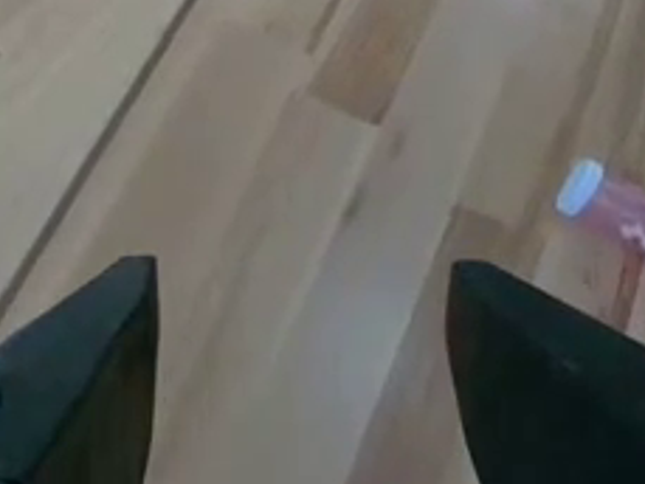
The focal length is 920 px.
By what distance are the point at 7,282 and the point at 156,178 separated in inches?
7.17

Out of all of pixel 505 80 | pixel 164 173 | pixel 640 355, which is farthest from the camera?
pixel 505 80

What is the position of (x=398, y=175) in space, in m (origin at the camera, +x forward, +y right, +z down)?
(0.421, 0.033, -0.031)

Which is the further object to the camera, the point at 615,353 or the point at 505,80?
the point at 505,80

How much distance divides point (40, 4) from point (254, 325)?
176 mm

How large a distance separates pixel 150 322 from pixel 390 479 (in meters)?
0.295

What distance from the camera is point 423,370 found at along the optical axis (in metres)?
0.391

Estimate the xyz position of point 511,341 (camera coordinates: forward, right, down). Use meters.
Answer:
(0.091, 0.018, 0.009)

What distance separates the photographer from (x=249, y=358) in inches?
14.89

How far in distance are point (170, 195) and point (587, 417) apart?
0.332 meters

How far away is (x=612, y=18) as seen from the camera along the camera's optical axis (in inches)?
18.91

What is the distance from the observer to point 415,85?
1.449 ft

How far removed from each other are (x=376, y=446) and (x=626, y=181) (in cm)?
17.7

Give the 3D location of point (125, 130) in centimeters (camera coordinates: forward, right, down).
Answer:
(40.3, -8.9, -5.0)

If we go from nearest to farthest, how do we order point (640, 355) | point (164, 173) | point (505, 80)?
point (640, 355), point (164, 173), point (505, 80)

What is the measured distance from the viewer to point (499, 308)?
94 millimetres

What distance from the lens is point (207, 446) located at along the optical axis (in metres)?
0.363

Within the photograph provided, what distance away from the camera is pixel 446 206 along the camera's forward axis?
42.1 cm

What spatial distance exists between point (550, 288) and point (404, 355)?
0.076m

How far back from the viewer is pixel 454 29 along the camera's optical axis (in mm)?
458

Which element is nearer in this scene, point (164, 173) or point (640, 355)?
point (640, 355)

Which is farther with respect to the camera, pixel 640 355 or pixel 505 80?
pixel 505 80

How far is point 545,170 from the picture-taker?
43.8 centimetres
